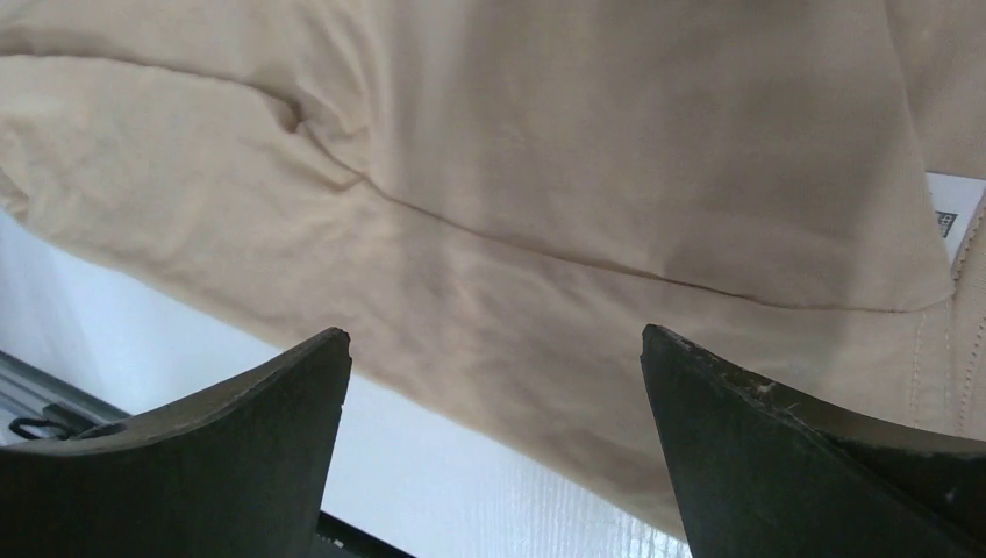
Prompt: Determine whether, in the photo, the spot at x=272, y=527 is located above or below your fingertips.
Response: below

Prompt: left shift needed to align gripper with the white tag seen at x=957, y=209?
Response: no

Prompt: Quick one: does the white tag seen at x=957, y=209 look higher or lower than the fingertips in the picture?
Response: higher

